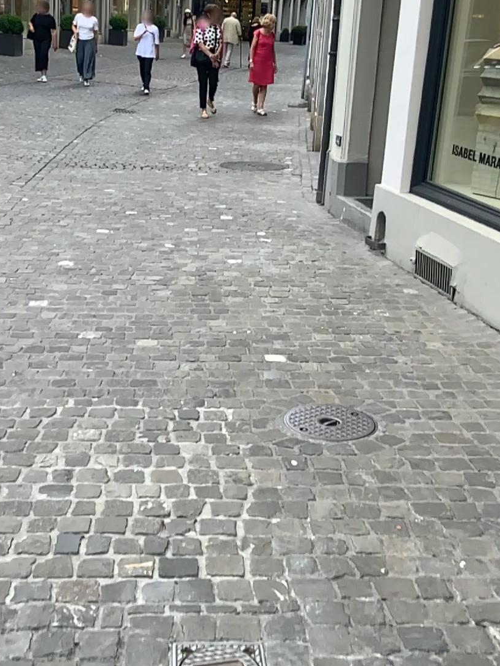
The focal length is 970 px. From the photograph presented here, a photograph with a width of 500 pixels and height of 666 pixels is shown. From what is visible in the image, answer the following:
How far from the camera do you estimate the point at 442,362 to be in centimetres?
421

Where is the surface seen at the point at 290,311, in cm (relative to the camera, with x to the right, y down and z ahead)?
(20, -10, 484)

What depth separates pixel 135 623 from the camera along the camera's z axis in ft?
7.48

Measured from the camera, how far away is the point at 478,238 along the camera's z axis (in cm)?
480

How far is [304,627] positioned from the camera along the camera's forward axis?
90.4 inches

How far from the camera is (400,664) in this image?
2.17m

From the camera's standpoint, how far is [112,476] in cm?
301

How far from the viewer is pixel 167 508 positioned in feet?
9.27

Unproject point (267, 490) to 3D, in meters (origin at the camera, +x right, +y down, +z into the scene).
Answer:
(0.05, 0.48, 2.97)

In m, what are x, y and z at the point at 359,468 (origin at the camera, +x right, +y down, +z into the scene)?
(0.35, 0.43, 3.16)

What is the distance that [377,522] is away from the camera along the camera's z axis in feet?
9.19

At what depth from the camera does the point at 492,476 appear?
3.13 metres
